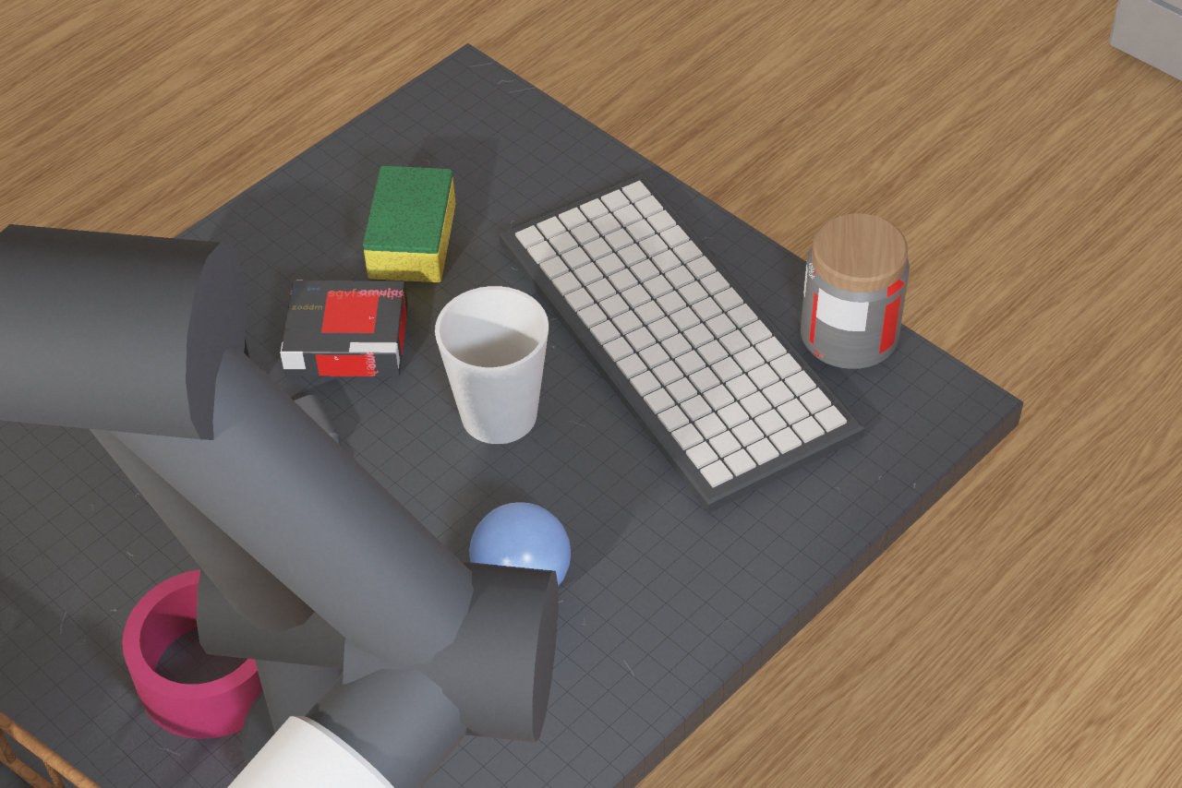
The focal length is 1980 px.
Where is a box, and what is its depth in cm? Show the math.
Pixel: (344, 328)
Endpoints: (285, 327), (405, 328)
Size in the image = √((405 − 285)² + (328 − 327)²) = 120 px
True size ≈ 8.8 cm
Distance = focal length × true size / size in the image = 1980 × 8.8 / 120 = 145.2 cm
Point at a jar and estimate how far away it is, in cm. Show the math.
Pixel: (854, 291)
Endpoints: (845, 367), (864, 214)
Size in the image = √((864 − 845)² + (367 − 214)²) = 154 px
True size ≈ 11.2 cm
Distance = focal length × true size / size in the image = 1980 × 11.2 / 154 = 144.0 cm
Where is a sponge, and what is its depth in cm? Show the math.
Pixel: (409, 224)
Endpoints: (368, 221), (451, 226)
Size in the image = √((451 − 368)² + (226 − 221)²) = 83 px
True size ≈ 6.3 cm
Distance = focal length × true size / size in the image = 1980 × 6.3 / 83 = 150.3 cm
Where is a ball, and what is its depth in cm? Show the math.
Pixel: (522, 539)
Endpoints: (478, 526), (570, 552)
Size in the image = √((570 − 478)² + (552 − 526)²) = 96 px
True size ≈ 6.2 cm
Distance = focal length × true size / size in the image = 1980 × 6.2 / 96 = 127.9 cm
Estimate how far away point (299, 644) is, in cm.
107.3
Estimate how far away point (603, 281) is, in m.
1.48
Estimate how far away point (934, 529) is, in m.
2.18
